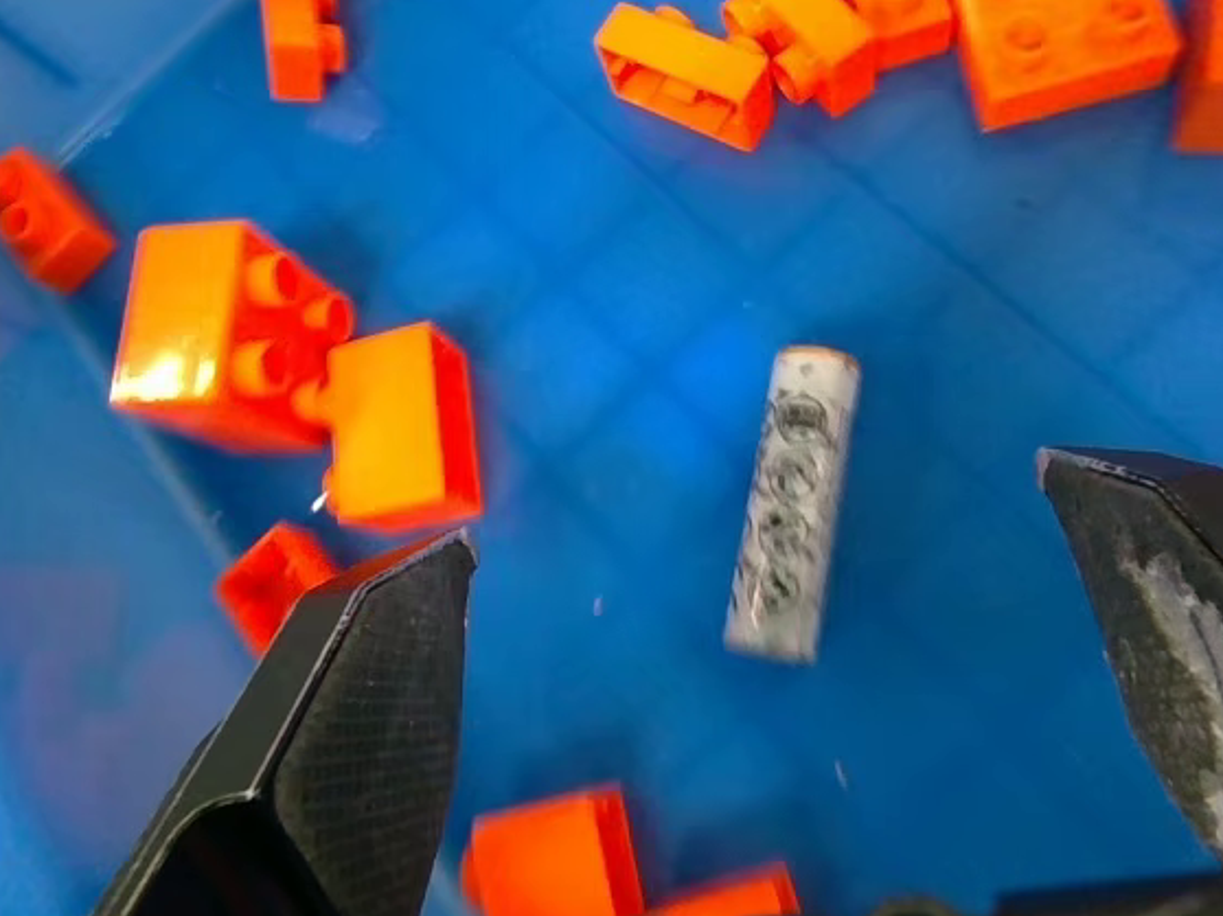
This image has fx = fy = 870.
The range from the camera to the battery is thirteen centimetres.
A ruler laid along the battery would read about five centimetres.
